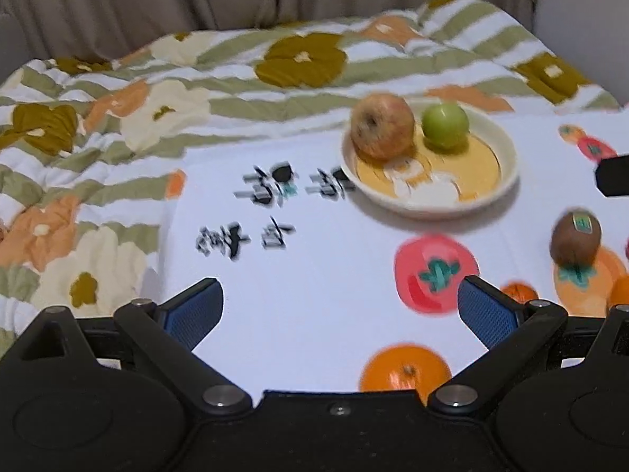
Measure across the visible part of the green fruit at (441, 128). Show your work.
Physical size ≈ 5.6 cm
Edge pixels: (421, 128), (469, 128)
Apparent size = 469 - 421 = 48 px
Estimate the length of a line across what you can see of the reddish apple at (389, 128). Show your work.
Physical size ≈ 7.1 cm
Edge pixels: (349, 128), (415, 128)
Apparent size = 415 - 349 = 66 px
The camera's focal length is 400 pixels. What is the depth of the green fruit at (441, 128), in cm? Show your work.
Distance = focal length · physical size / apparent size = 400 · 5.6 / 48 = 46.7 cm
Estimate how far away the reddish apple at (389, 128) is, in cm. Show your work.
Distance = focal length · physical size / apparent size = 400 · 7.1 / 66 = 43.0 cm
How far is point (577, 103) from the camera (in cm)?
81.5
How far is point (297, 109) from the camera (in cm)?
91.8
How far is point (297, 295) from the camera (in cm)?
33.0
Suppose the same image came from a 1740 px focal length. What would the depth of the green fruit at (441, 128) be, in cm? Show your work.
Distance = focal length · physical size / apparent size = 1740 · 5.6 / 48 = 203.0 cm
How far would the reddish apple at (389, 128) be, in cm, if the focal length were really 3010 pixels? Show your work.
Distance = focal length · physical size / apparent size = 3010 · 7.1 / 66 = 323.8 cm
